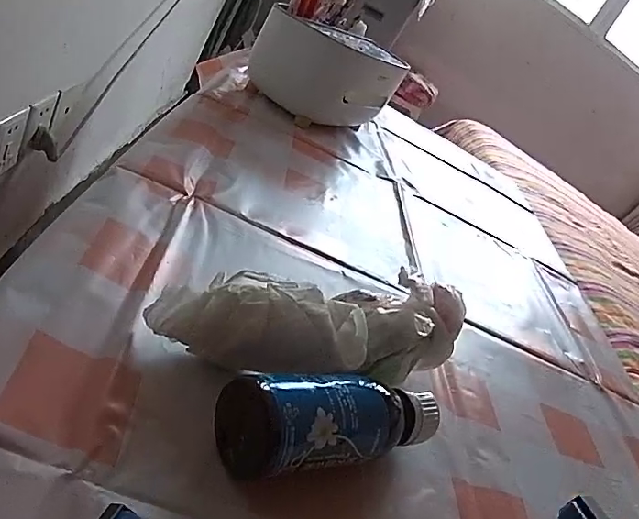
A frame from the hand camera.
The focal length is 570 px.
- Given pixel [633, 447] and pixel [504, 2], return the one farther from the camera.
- pixel [504, 2]
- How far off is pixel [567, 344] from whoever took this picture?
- 21.1 inches
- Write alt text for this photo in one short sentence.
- A dark bottle with a blue label lies beside a crumpled pale bag on a checked table covering.
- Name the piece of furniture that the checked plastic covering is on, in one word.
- Table
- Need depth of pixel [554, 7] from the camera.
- 95.9 inches
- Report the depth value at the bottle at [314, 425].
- 8.5 inches
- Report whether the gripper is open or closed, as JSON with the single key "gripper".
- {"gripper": "open"}
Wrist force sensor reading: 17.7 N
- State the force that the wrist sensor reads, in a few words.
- 17.7 N
